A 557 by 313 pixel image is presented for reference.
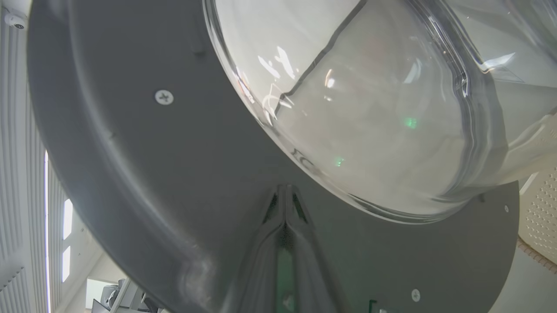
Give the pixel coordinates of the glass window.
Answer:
(370, 108)

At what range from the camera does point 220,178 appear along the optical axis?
10.5cm

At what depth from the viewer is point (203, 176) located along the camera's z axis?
0.103 m

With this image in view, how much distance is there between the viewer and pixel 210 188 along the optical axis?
0.341ft
